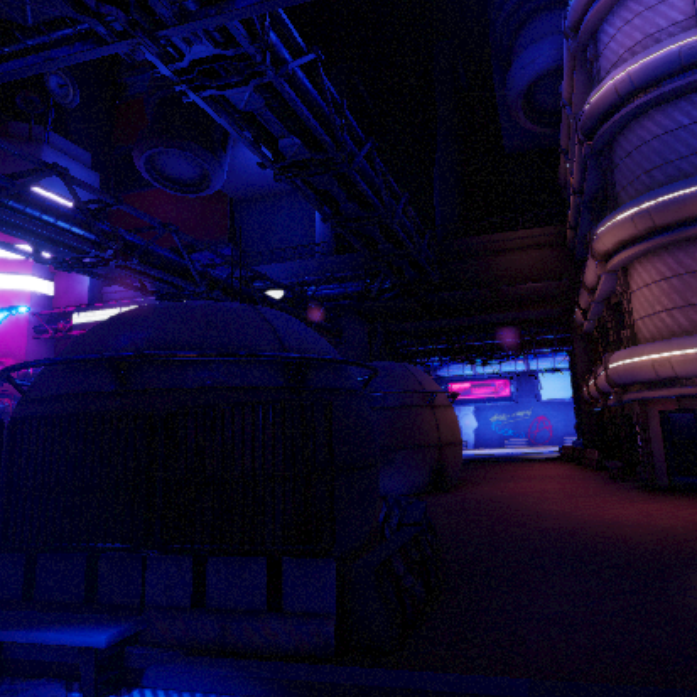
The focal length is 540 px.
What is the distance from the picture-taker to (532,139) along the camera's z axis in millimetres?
39769

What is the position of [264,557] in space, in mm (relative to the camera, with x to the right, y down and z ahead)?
(-944, 2417, 6537)

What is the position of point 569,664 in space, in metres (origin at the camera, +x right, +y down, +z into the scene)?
(2.24, 3.15, 5.38)

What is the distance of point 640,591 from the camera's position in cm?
736

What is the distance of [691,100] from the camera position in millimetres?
15780

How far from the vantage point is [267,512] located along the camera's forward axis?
915 cm

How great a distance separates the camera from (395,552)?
22.8 feet

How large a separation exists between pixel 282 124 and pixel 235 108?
1.64m

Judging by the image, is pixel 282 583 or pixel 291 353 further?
pixel 291 353

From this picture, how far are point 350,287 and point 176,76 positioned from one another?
78.4ft

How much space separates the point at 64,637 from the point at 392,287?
97.8ft

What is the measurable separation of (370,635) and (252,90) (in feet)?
40.3

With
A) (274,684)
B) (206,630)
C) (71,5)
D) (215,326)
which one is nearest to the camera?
(274,684)

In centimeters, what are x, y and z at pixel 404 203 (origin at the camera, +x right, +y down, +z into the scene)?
(269, -682, 2475)

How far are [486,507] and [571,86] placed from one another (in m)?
19.4

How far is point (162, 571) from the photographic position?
6.99 m

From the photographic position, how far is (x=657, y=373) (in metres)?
15.6

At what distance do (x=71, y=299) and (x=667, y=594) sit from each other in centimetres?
4715

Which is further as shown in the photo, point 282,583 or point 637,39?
point 637,39

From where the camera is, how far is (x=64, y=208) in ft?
55.7

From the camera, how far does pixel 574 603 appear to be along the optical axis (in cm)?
711

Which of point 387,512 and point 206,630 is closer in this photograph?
point 206,630

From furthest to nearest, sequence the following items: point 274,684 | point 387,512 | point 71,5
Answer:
point 387,512, point 71,5, point 274,684
